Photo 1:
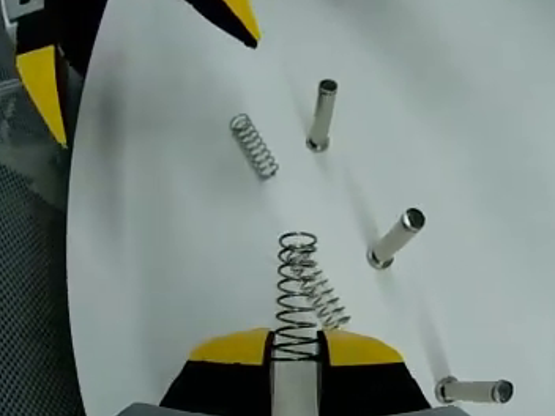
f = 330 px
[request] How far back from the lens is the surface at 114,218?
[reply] ~20.9 cm
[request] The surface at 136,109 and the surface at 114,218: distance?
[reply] ~10.1 cm
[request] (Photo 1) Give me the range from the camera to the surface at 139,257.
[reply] ~19.7 cm
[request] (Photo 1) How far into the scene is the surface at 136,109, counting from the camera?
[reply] ~25.5 cm
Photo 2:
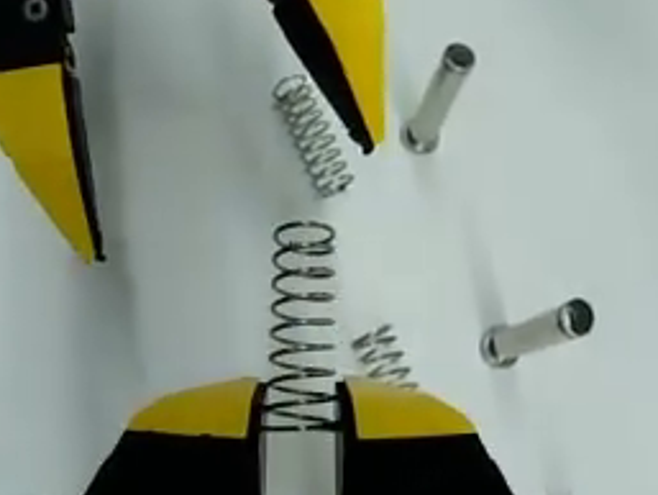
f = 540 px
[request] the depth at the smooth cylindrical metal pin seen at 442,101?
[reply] ~19.1 cm
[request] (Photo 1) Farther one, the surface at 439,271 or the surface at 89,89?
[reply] the surface at 89,89
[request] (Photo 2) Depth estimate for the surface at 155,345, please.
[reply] ~18.7 cm
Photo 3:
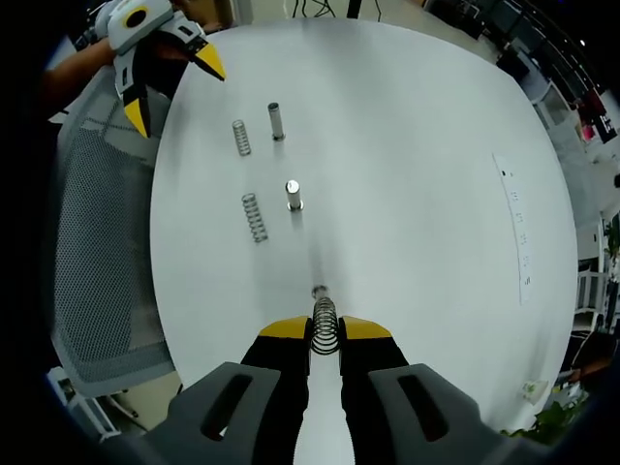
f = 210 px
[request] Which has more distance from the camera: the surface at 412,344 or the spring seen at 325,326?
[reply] the surface at 412,344
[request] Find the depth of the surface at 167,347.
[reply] ~19.2 cm
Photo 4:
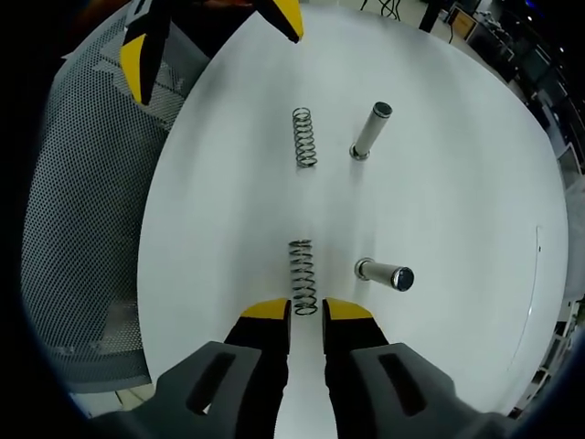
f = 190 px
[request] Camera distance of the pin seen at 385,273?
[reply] ~8.6 cm
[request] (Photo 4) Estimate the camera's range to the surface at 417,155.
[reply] ~14.8 cm
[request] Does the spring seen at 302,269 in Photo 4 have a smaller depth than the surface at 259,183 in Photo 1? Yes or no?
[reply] yes
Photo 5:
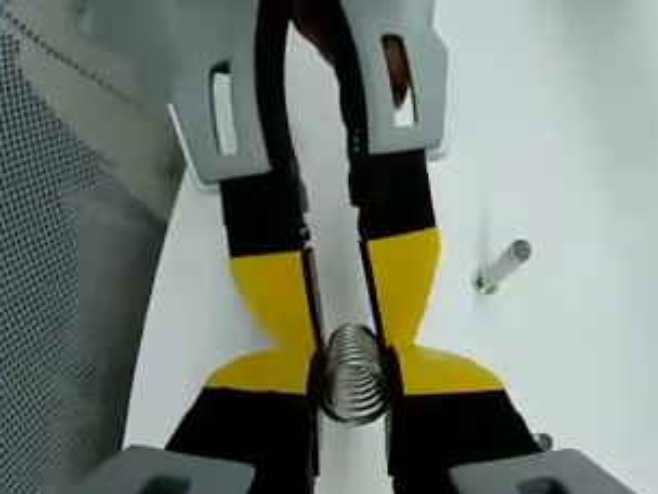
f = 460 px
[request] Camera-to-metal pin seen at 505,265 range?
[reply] ~21.5 cm
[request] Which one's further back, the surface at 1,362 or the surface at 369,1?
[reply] the surface at 1,362
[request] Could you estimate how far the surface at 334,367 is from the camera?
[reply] ~12.1 cm
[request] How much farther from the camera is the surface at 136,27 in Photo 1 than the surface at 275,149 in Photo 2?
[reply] 9.9 cm
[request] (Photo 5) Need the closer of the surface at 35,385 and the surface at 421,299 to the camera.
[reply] the surface at 421,299
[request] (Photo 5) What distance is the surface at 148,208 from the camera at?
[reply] ~31.6 cm
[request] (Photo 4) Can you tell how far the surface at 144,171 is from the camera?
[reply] ~16.9 cm
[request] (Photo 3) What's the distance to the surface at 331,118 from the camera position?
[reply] ~24.2 cm
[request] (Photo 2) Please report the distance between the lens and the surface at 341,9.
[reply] ~11.9 cm
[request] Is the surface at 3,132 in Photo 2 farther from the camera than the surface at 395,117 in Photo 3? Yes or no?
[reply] no
